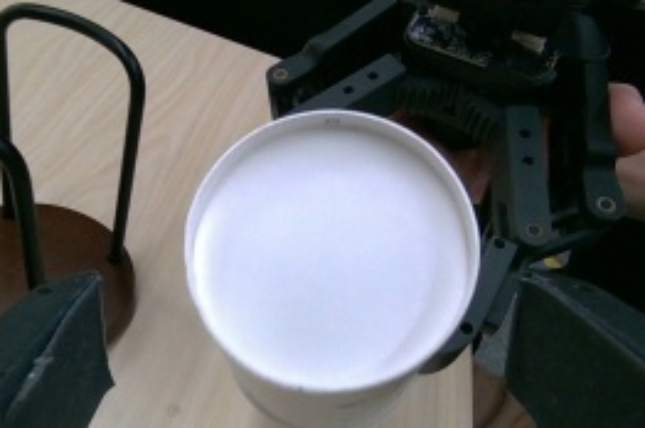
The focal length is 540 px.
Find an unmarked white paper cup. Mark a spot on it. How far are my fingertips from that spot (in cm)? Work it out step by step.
Where the fingertips would meet: at (302, 301), depth ≈ 11.4 cm
Unmarked white paper cup: at (333, 247), depth ≈ 9.8 cm
Ahead = object depth − fingertip depth = 9.8 − 11.4 = -1.6 cm
Right of the fingertips ≈ 0.4 cm
Down from the fingertips ≈ -1.1 cm
Total distance = √(ahead² + right² + down²) = √((-1.6)² + 0.4² + (-1.1)²) = 2.0 cm
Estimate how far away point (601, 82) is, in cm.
16.6
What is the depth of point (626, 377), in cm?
6.7
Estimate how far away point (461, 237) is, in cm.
9.4
